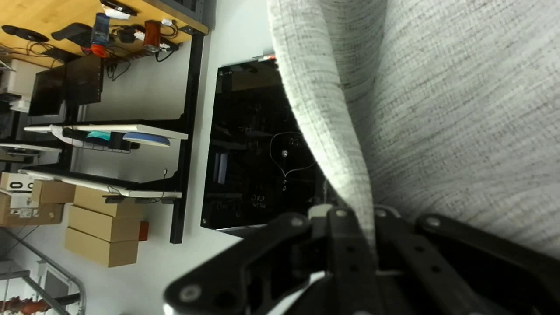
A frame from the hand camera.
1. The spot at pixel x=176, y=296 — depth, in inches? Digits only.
3.3
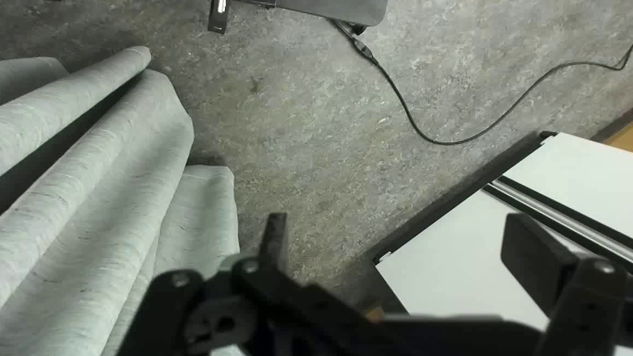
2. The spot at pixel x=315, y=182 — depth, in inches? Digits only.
48.2
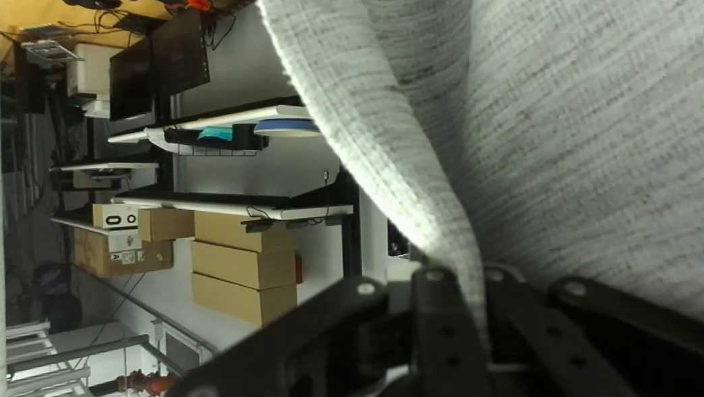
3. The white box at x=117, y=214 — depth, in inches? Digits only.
104.5
